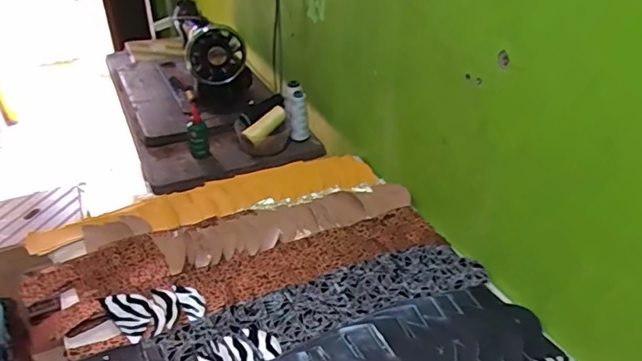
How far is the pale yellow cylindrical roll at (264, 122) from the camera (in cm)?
113.7
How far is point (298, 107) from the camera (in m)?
1.168
